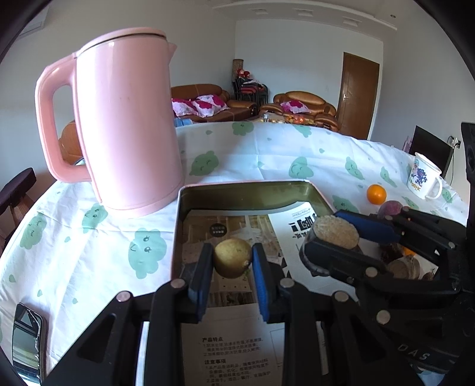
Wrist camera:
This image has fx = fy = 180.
Measure the width of the small yellowish round fruit from the image.
Answer: 2.2 centimeters
In this picture, how far from the camera is the small yellowish round fruit?
Answer: 10.4 centimeters
Say the depth of the tin.
Answer: 20.0 centimeters
Work out how far the small yellowish round fruit at pixel (232,257) is from the tin at pixel (246,190).
Answer: 10.8 centimeters
